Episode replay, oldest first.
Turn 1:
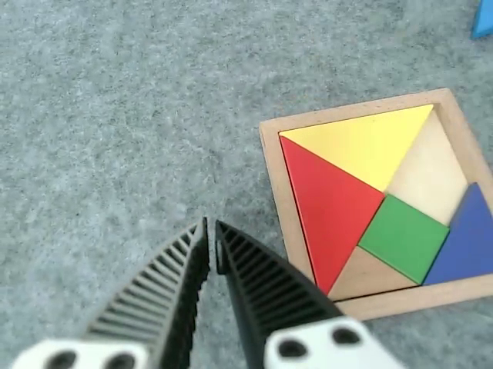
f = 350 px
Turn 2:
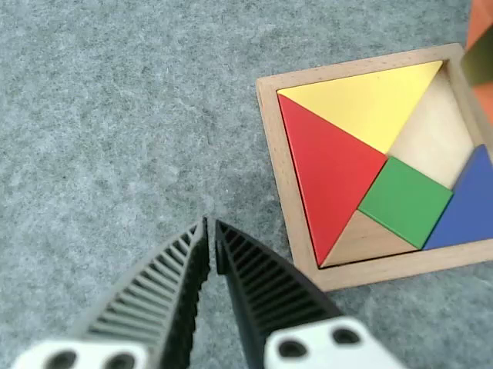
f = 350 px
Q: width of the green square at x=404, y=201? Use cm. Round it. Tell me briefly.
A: Roughly 3 cm.
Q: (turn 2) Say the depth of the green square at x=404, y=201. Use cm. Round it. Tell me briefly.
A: 17 cm or so.
